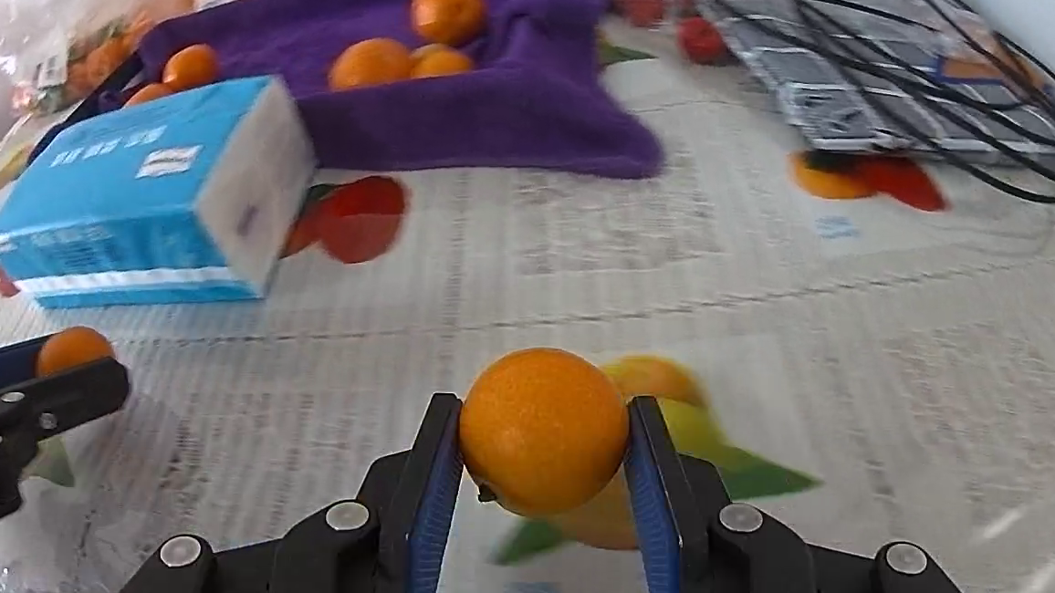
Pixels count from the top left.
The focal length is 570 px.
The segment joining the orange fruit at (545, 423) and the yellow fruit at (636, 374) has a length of 3 inches.
